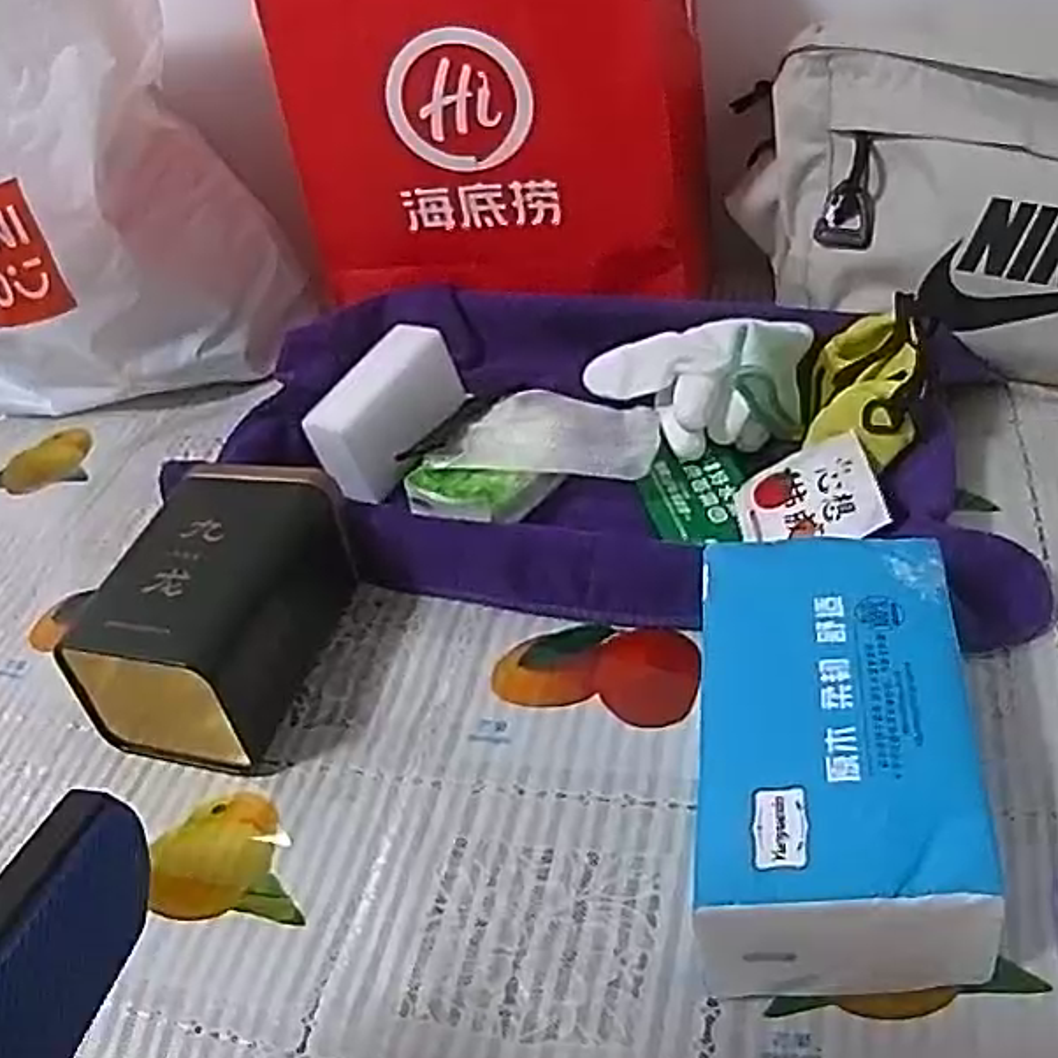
Q1. After turning the printed photo 360 degrees, which side of the white sponge block @ (x=405, y=387) is the white glove on, left or right?
A) left
B) right
A1. B) right

Q2. Does nudging the white sponge block @ (x=405, y=387) toward the right edge of the picture mean closing in on the white glove sideways?
A) yes
B) no
A2. A) yes

Q3. Compared with the blue tissue pack, does the white glove need the focus ring turned more toward minimum focus?
A) yes
B) no
A3. B) no

